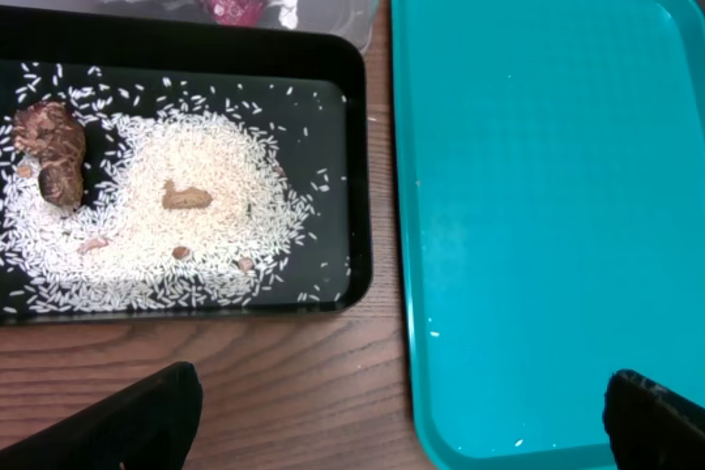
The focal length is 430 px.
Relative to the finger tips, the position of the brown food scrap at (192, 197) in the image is higher.
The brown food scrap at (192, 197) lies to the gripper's left.
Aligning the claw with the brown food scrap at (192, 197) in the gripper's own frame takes 13.6 centimeters left and 2.5 centimeters down.
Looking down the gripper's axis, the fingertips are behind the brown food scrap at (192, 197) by 18.4 centimeters.
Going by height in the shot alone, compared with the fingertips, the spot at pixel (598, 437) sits lower.
